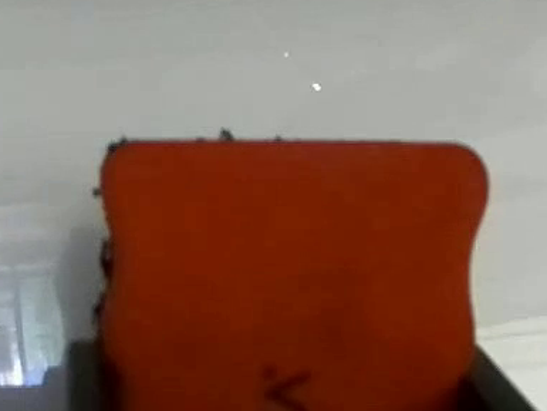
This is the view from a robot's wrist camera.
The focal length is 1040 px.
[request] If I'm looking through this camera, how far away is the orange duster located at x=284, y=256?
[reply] approx. 6.0 inches
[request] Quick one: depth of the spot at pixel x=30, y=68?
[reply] approx. 8.2 inches
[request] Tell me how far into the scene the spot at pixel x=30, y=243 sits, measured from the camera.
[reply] approx. 8.0 inches
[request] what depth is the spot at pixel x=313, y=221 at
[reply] approx. 6.0 inches
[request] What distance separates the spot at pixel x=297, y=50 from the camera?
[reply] approx. 8.8 inches
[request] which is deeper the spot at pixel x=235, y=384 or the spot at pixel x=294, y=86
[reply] the spot at pixel x=294, y=86
